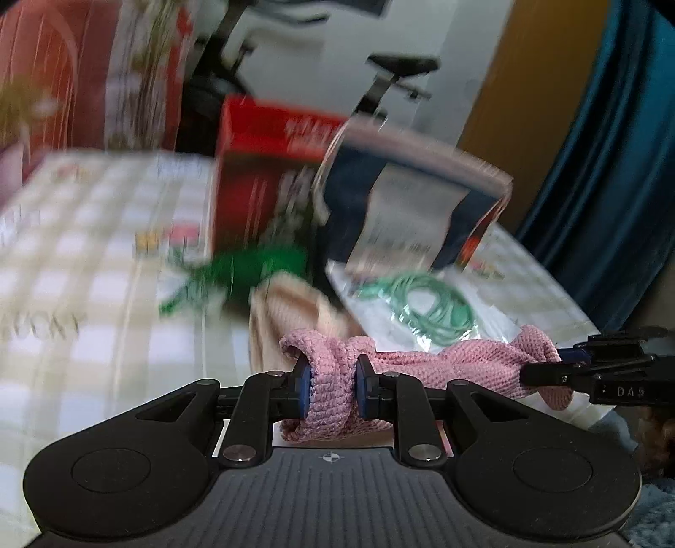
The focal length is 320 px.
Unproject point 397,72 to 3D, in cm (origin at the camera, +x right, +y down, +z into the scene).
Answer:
(21.2, -69.6, 84.1)

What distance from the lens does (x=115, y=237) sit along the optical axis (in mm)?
275

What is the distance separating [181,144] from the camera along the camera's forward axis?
98.1 centimetres

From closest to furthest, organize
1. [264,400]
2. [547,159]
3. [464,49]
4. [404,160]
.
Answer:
[264,400], [404,160], [547,159], [464,49]

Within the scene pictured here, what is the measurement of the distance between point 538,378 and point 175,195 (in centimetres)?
44.2

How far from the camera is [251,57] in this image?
1027 millimetres

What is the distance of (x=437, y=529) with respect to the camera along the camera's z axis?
0.038 m

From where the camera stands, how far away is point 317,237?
265 mm

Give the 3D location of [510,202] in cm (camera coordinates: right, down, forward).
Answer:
(53.8, -25.1, 82.2)

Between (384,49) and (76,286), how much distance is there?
4.414 ft

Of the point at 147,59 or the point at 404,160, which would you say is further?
the point at 147,59

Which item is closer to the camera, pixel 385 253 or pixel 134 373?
pixel 134 373

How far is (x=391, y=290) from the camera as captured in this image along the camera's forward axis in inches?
10.32

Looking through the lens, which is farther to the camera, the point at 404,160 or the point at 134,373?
the point at 404,160

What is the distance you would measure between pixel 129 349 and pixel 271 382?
0.164 meters

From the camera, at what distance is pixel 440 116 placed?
999mm

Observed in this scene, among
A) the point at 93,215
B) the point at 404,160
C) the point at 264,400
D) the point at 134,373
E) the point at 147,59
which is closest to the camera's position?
the point at 264,400

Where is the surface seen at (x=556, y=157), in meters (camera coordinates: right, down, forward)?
(0.666, -0.383, 0.707)

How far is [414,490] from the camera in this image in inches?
1.90

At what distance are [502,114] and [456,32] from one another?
58.4cm

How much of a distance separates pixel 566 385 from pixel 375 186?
20.8 cm

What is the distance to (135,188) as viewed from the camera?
13.97 inches

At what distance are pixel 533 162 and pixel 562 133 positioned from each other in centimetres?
14.1
